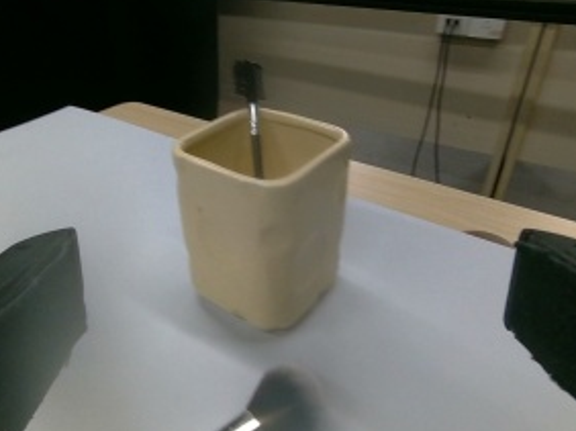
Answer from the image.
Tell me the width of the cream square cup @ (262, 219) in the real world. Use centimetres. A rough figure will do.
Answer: Around 10 cm, I'd say.
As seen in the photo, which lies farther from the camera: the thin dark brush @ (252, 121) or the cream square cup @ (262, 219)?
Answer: The thin dark brush is the more distant one.
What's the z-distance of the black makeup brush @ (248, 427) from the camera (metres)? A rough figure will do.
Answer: It's 0.20 m away.
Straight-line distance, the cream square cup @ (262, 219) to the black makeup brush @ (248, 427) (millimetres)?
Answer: That's roughly 97 mm.
